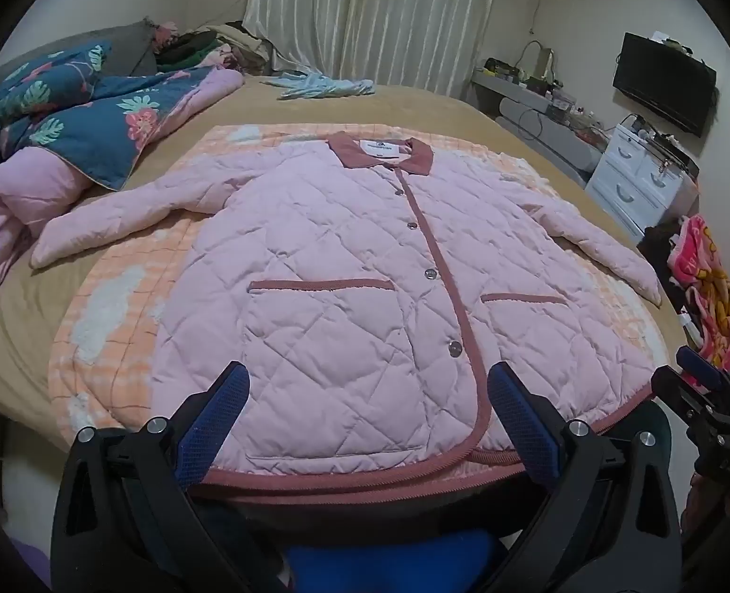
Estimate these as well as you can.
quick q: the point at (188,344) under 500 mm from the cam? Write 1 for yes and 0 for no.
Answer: 1
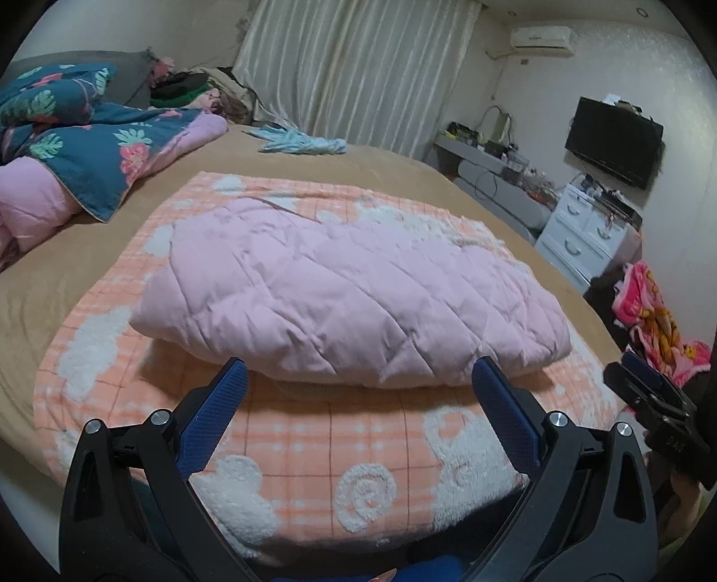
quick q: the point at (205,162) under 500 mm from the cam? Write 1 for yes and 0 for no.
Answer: 0
